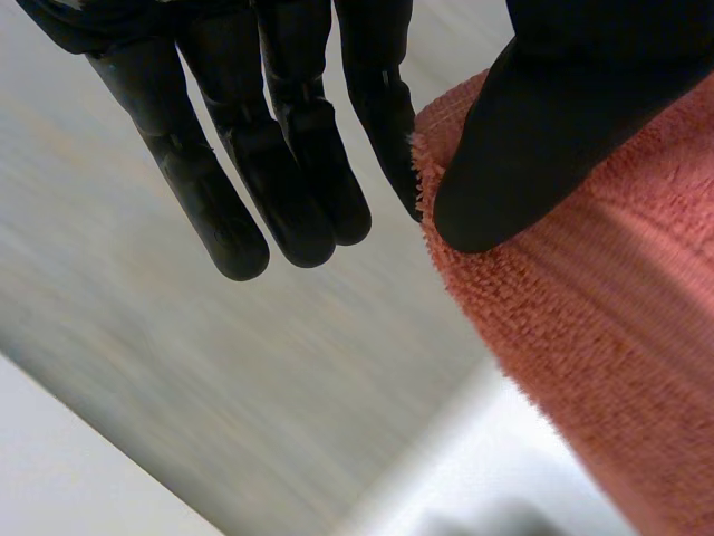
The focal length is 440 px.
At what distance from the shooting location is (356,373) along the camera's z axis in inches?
22.16

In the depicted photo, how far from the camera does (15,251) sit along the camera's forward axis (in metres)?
0.503

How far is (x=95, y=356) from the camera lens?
52.0 centimetres

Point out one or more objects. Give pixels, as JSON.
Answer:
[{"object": "orange towel", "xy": [602, 324]}]

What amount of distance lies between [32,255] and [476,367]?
1.844 feet

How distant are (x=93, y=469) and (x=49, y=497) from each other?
2.34 inches

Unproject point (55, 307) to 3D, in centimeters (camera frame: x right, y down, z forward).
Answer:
(-35.7, 4.2, 51.1)

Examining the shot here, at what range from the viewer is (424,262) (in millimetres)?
568

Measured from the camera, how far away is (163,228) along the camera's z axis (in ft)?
1.716

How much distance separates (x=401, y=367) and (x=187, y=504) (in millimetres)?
314

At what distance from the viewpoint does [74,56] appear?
501mm

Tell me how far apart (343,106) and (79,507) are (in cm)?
51.5

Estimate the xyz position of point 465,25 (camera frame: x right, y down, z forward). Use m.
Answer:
(0.139, -0.318, 0.560)

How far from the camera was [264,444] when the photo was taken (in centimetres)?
55.2

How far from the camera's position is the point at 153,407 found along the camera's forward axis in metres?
0.532
